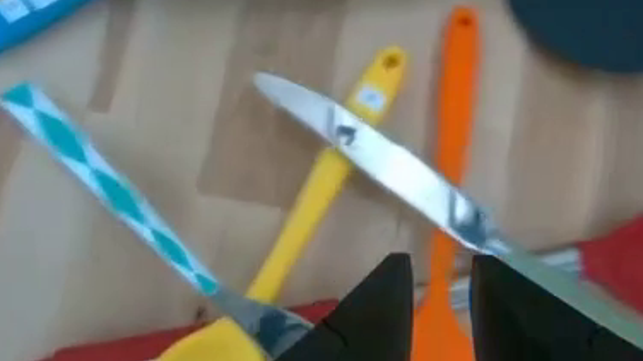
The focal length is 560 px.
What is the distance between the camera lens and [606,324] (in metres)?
0.220

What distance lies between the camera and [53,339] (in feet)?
0.777

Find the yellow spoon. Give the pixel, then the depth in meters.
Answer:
(313, 206), 0.228 meters

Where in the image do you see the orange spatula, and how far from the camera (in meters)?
[455, 103], 0.250 meters

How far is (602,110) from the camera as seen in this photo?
0.259m

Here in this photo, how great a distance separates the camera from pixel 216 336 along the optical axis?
21.1 centimetres

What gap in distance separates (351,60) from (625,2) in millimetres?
133

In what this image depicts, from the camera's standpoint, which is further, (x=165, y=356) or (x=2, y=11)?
(x=2, y=11)

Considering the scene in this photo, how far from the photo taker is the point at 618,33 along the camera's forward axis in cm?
24.6

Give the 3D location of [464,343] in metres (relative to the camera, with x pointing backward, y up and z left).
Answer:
(-0.216, -0.065, -0.057)

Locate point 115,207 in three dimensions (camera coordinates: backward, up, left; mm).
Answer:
(-225, -11, 78)

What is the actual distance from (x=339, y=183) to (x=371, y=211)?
2.5 centimetres

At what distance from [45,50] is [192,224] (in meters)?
0.098

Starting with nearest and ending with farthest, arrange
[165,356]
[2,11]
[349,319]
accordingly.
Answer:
[349,319] → [165,356] → [2,11]

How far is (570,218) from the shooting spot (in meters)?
0.251

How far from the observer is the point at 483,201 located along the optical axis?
251 mm

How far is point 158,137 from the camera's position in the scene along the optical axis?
0.250 m

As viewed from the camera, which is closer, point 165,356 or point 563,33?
point 165,356

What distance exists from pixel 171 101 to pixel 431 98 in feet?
0.382
